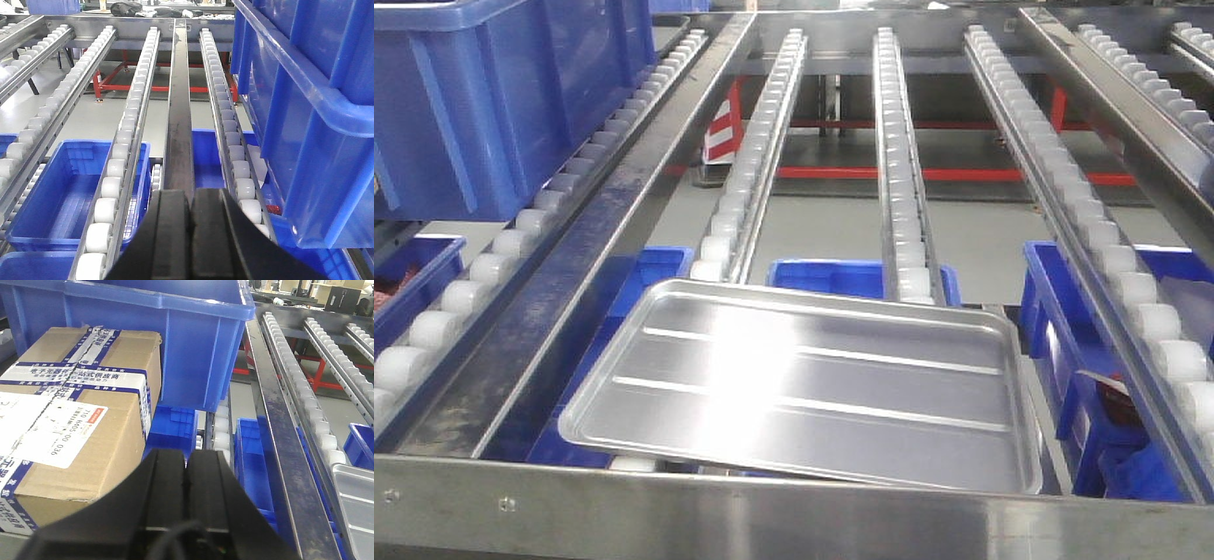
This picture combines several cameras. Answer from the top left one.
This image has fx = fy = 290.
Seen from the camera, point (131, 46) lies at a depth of 0.953 metres.
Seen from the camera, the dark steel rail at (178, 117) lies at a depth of 0.481 metres.
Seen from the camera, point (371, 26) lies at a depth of 0.180 metres.
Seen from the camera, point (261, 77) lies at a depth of 0.428 metres.
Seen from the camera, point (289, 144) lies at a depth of 0.308 metres.
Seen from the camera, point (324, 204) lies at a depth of 0.249 metres.
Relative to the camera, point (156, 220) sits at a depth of 0.094 metres.
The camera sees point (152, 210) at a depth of 0.100 metres.
